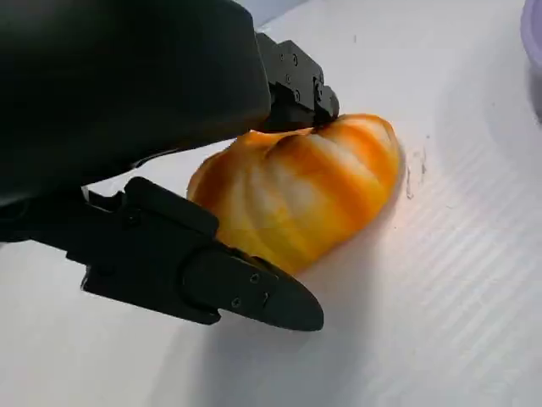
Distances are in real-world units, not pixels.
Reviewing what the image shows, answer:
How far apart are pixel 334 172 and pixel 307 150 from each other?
0.014m

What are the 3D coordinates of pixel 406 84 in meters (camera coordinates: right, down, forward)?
(0.075, -0.070, 0.191)

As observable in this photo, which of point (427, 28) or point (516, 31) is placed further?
point (427, 28)

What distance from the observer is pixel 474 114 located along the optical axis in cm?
15.1

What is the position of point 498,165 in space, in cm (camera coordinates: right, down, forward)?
(8.7, -1.5, 12.9)

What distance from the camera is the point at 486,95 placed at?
0.505 ft

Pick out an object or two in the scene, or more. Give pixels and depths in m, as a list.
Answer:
- bread [296, 195]: 0.129 m

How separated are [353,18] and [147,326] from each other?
0.919 feet

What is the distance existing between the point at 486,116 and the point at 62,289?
327 mm

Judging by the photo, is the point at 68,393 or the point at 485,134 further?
the point at 68,393

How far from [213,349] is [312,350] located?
0.171 feet

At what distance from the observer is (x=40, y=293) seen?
302 millimetres

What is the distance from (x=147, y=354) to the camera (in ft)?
0.582

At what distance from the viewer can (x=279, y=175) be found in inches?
5.15

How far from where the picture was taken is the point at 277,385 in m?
0.126

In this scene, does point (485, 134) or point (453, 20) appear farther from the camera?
point (453, 20)

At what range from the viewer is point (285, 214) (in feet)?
0.424

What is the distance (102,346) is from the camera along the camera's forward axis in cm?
20.3
